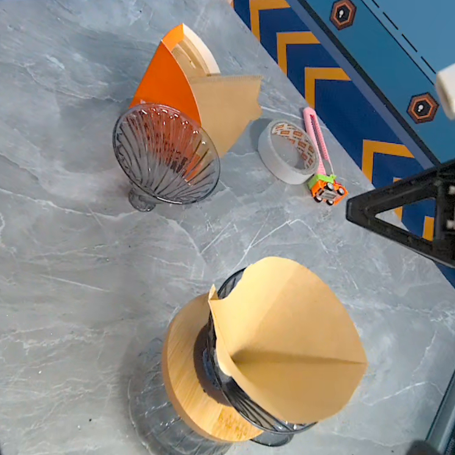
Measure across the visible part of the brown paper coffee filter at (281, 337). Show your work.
Physical span ≈ 9.0 cm
Endpoints: (241, 277), (333, 414)
Span in pixels = √((333 - 241)² + (414 - 277)²) = 165 px
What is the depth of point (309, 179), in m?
0.607
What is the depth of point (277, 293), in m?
0.272
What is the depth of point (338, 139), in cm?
76.8
